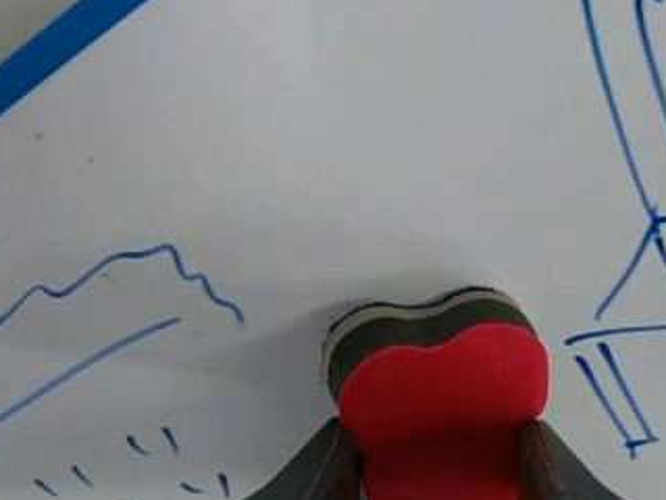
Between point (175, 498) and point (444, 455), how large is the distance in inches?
2.55

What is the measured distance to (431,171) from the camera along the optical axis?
0.466 feet

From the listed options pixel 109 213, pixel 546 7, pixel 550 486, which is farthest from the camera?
pixel 109 213

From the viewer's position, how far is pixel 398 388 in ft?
0.455

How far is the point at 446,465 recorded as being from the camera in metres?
0.142

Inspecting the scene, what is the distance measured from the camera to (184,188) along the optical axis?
14.8 cm

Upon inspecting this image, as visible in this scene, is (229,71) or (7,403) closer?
(229,71)

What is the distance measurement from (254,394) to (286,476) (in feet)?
0.175

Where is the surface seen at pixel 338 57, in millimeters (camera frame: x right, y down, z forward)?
(1, -31, 137)

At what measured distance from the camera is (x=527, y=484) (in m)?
0.124

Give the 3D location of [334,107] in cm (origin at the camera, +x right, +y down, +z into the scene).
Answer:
(0.1, -2.3, 14.0)

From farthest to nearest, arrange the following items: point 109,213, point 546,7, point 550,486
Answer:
point 109,213
point 546,7
point 550,486

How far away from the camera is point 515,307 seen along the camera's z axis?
14.4 cm

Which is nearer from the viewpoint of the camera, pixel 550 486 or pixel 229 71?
pixel 550 486

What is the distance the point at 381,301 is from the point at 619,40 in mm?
61

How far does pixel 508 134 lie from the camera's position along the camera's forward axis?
138mm

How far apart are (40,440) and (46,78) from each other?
0.073m

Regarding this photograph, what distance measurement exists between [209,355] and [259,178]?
38 mm

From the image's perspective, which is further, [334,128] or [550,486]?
[334,128]

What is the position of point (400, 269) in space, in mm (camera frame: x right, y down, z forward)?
(13, 4, 150)

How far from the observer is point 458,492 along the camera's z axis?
14.3cm

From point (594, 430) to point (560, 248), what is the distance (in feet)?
0.130

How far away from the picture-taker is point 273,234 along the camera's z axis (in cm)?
15.0
